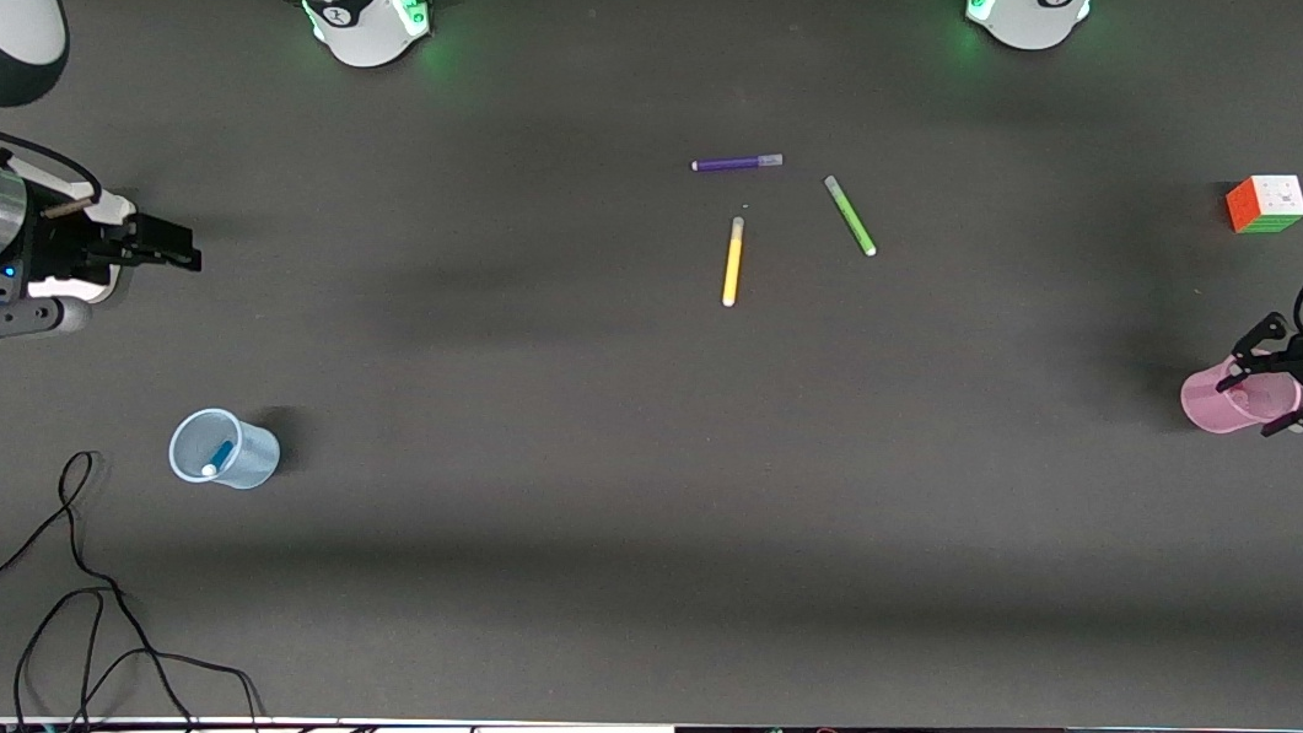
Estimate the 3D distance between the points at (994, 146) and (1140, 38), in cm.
30.6
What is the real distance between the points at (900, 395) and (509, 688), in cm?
60.3
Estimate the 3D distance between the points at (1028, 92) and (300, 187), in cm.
109.7
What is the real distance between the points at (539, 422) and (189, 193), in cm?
65.5
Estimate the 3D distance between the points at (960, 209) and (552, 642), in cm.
79.1
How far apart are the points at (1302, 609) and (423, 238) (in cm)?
120.9
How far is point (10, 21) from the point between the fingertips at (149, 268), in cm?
32.5
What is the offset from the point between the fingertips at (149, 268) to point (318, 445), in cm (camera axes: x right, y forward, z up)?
2.2, 30.3, -22.4
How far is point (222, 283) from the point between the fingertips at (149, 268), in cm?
43.0
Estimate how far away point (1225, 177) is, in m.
1.137
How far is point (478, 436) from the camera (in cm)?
105.3
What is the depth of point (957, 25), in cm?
124.3
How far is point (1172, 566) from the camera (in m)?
0.959
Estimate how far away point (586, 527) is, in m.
1.009
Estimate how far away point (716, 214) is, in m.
1.155
